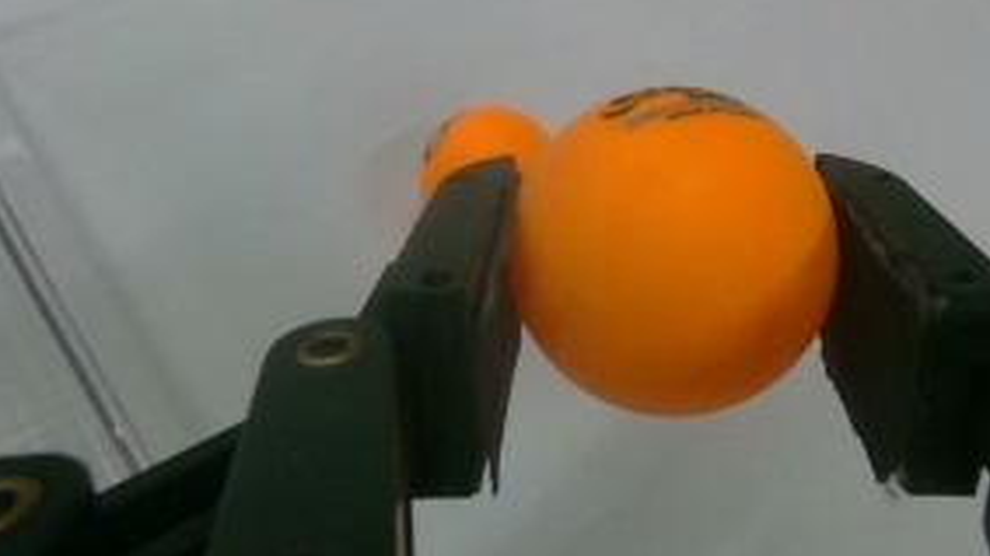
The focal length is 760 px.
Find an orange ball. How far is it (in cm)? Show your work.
Location: (491, 131)
Opposite edges: (423, 160), (541, 126)
Span in the image = sqrt((541 - 423)**2 + (160 - 126)**2) = 123 px
Physical span ~ 3.3 cm
Distance from the camera = focal length * physical span / span in the image = 760 * 3.3 / 123 = 20.4 cm
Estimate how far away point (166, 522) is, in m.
0.064
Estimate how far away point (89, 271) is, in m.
0.204
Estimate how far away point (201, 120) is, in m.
0.231
